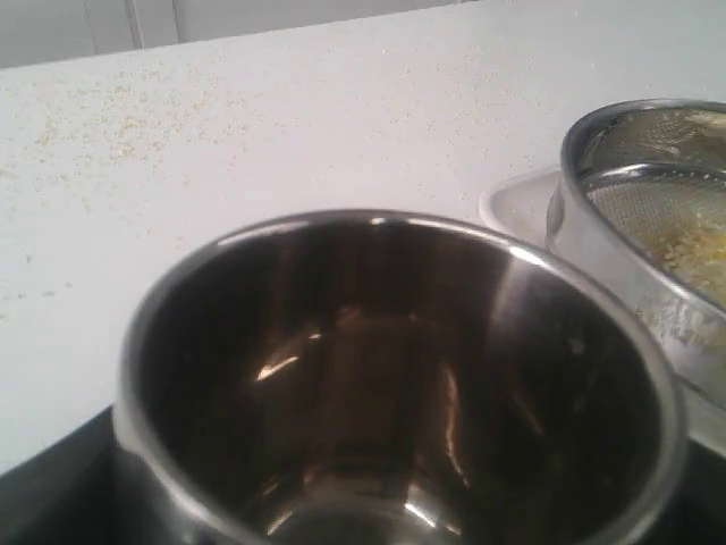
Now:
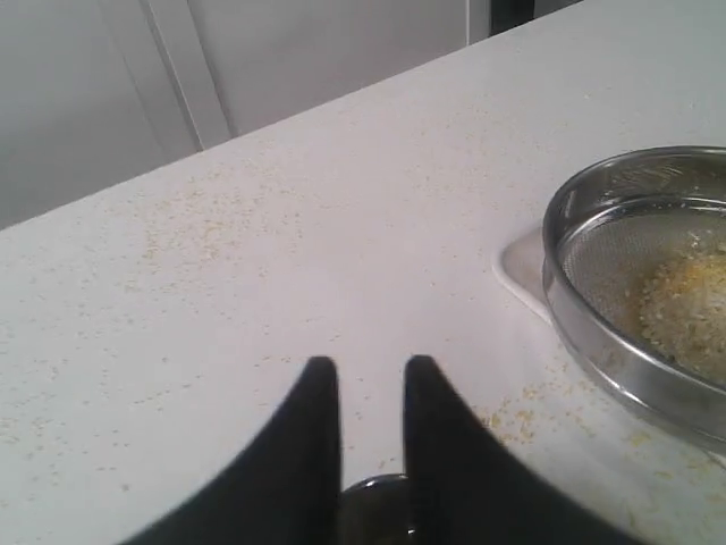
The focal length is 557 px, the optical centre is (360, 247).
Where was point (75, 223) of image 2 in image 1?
out of view
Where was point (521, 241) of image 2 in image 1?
[515, 189]
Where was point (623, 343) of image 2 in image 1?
[677, 287]
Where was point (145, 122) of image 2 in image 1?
[88, 42]
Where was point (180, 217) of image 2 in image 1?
[95, 109]
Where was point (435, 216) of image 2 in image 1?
[413, 152]
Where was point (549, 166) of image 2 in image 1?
[550, 123]
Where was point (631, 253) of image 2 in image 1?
[647, 217]
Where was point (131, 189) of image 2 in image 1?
[40, 72]
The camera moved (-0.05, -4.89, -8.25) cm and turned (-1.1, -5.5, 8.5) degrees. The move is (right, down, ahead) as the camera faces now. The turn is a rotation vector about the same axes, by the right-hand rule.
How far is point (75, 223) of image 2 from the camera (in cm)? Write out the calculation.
In image 1: out of view, so can't triangulate
Depth by eye ≈ 48.0 cm
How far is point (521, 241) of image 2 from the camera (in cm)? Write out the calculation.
In image 1: (515, 189)
Lens distortion: small
Without the rotation = (515, 189) rotated by (1.1, 5.5, -8.5) degrees = (563, 149)
Disparity in y = 149 − 241 = -92 px
Pixels from centre = 149 − 247 = -98 px
Depth = (focal length × move down − pixels from centre × move ahead) ÷ disparity = (557 × (-4.89) − (-98) × (-8.25)) ÷ (-92) = (-2723.73 − 808.5) ÷ (-92) = -3532.23 ÷ (-92) = 38.4 cm
